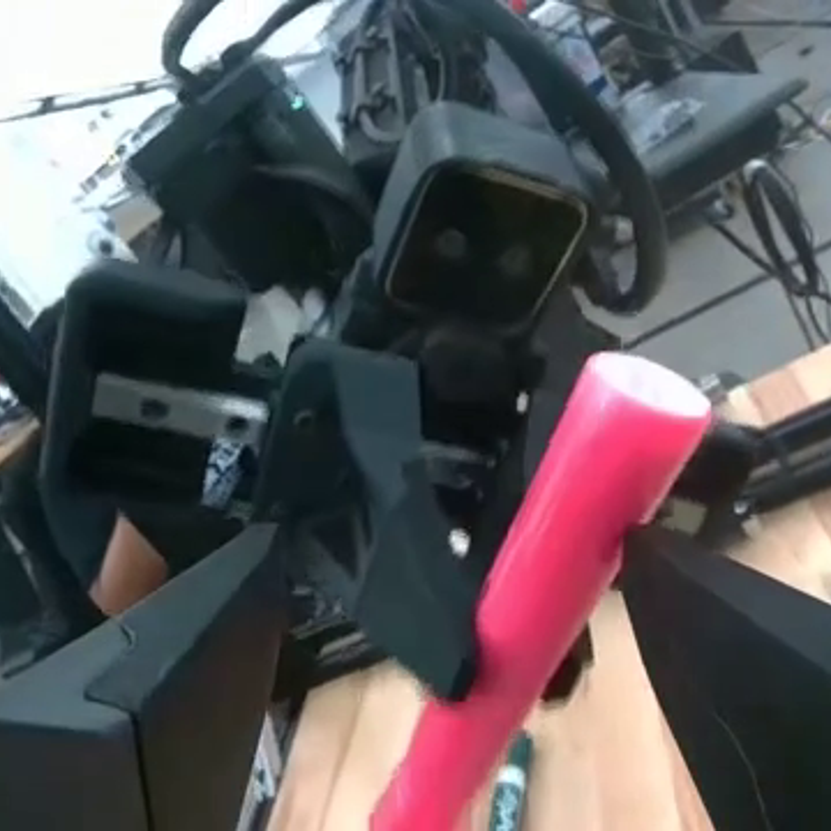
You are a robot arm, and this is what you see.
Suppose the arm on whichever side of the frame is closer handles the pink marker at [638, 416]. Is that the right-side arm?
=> yes
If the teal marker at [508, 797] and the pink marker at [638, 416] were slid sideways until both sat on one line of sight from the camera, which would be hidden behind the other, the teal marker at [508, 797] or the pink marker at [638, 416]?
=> the teal marker
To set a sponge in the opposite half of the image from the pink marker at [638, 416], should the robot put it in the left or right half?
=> left
